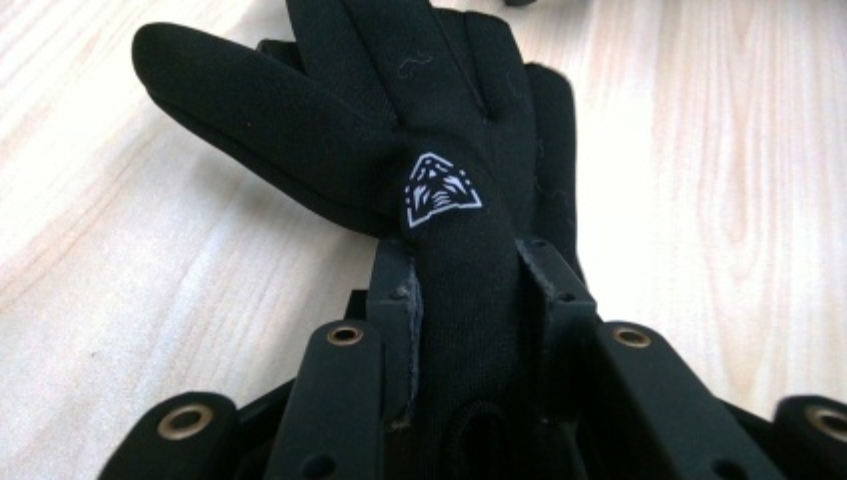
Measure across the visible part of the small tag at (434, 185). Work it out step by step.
Physical size ≈ 1.3 cm
Edge pixels: (406, 194), (466, 176)
Size in pixels = √((466 - 406)² + (194 - 176)²) = 63 px
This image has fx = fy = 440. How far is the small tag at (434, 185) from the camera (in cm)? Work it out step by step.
Depth = focal length · physical size / size in pixels = 440 · 1.3 / 63 = 9.1 cm
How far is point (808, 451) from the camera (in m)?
0.05
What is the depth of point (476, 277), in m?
0.09
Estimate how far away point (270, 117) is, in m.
0.09
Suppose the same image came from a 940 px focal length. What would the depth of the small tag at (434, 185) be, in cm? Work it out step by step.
Depth = focal length · physical size / size in pixels = 940 · 1.3 / 63 = 19.4 cm
